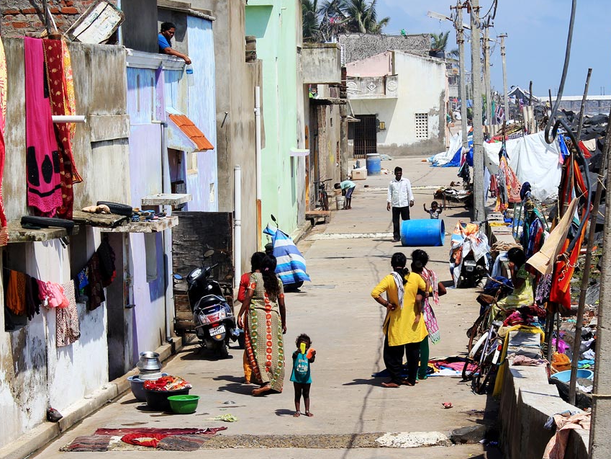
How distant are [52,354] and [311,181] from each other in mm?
28106

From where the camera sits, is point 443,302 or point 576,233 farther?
point 443,302

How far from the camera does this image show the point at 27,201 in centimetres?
1041

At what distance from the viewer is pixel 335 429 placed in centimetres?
1115

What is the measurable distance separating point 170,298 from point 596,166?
70.7 feet

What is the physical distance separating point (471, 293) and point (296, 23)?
14.7 m

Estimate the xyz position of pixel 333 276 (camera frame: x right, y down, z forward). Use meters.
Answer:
(0.59, 0.99, 23.12)

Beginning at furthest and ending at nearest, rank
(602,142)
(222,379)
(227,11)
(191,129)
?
(602,142)
(227,11)
(191,129)
(222,379)

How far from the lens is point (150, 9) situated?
53.4 ft

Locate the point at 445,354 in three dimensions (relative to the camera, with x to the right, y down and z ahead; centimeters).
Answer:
(194, 172, 1511)

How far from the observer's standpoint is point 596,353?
600cm

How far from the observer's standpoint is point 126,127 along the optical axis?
1357 cm

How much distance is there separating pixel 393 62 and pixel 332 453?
60.5 meters

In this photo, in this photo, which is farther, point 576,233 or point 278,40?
point 278,40

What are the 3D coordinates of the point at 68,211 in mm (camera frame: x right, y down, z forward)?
(-2423, -183, 11194)

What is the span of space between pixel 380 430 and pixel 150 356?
322 cm

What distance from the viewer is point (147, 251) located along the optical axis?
15.0 m

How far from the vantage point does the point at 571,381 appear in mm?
7749

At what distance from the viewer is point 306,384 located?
11508mm

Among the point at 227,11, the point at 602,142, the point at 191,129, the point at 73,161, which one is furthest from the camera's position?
the point at 602,142

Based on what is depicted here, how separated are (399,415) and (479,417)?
863 mm

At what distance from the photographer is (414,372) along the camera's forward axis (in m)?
13.1

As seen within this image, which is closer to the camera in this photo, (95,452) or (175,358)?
(95,452)
